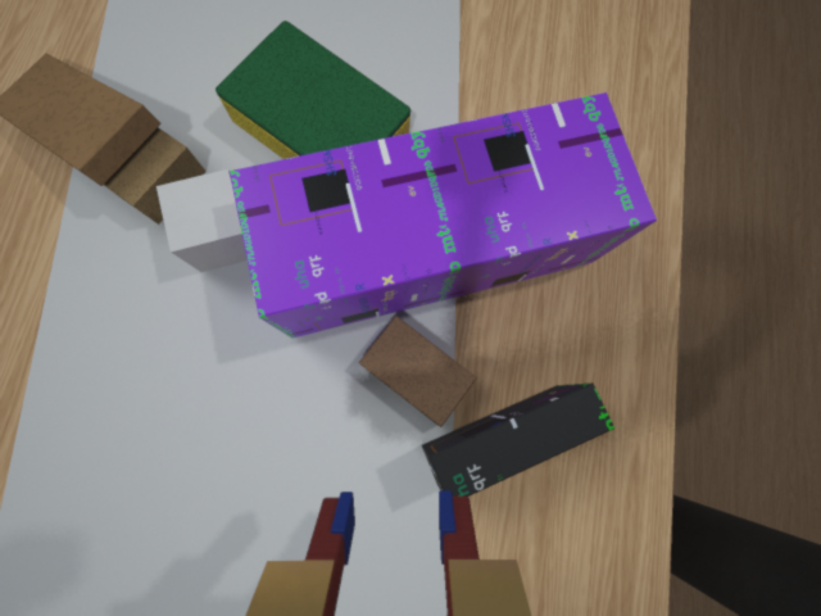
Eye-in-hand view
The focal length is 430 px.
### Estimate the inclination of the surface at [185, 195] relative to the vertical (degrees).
90 degrees

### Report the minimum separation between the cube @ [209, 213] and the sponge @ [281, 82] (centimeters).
3.9cm

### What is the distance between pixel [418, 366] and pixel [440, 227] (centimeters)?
9.1cm

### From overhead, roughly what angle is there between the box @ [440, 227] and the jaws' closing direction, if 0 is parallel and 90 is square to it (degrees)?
14 degrees

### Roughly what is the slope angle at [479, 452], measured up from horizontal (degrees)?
0 degrees

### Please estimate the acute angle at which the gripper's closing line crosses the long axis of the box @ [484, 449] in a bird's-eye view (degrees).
22 degrees

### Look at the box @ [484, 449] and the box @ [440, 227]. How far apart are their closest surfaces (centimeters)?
7.6cm

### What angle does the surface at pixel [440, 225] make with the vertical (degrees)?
90 degrees

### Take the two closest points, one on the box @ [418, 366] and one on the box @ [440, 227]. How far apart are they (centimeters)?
0.5cm

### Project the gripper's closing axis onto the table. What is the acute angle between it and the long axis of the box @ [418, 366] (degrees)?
38 degrees

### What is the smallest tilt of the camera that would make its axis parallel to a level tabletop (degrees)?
78 degrees

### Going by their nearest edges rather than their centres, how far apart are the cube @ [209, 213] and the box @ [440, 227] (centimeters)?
0.7cm

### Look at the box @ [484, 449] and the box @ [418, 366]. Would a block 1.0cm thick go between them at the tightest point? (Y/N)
N

